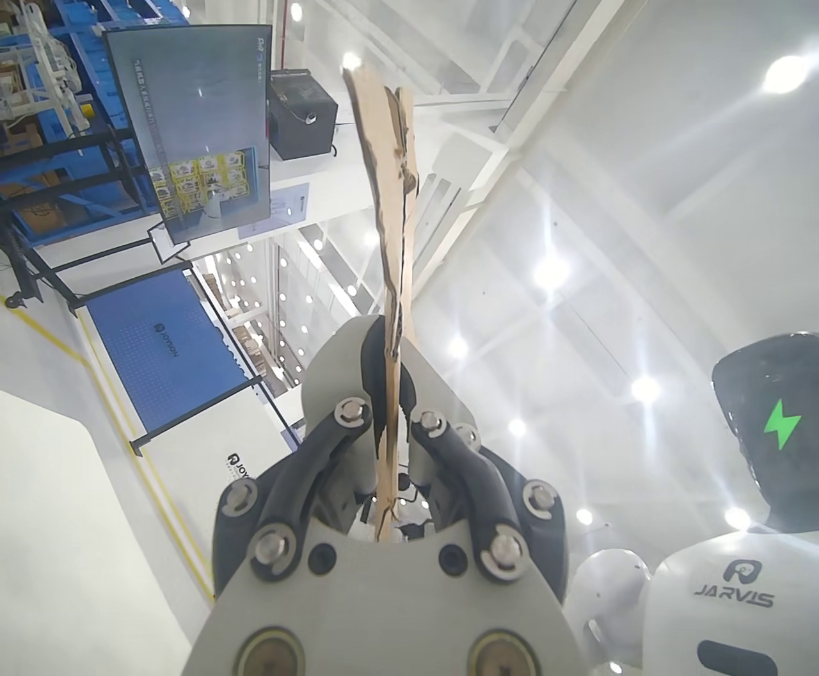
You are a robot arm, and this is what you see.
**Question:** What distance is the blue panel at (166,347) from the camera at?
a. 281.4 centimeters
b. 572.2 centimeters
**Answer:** a. 281.4 centimeters

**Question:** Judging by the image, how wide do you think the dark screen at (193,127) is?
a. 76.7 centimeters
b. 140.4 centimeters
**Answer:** a. 76.7 centimeters

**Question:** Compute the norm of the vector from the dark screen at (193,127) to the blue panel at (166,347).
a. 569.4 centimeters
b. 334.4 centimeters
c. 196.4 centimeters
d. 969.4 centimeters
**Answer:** c. 196.4 centimeters

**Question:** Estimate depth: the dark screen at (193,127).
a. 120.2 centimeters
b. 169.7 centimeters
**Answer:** b. 169.7 centimeters

